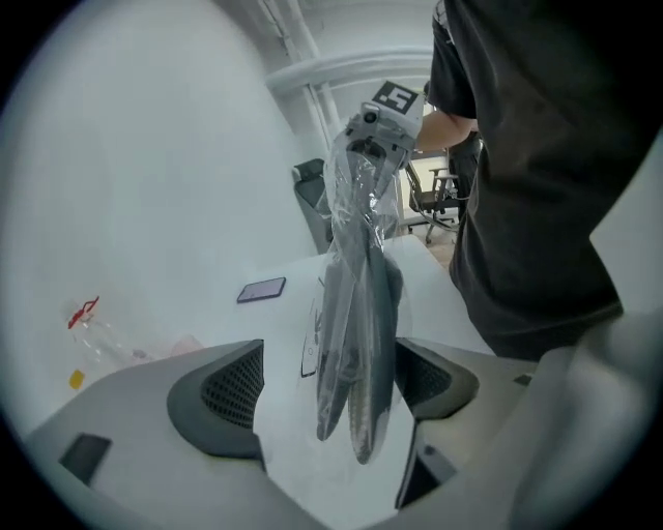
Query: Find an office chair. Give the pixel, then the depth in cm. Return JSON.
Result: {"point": [435, 193], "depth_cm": 149.0}
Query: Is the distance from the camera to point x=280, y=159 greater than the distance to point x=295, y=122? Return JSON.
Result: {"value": false}
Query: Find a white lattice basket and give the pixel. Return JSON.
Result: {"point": null}
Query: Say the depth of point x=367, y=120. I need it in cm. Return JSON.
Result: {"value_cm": 16.3}
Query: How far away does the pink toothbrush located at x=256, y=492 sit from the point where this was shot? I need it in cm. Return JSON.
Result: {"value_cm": null}
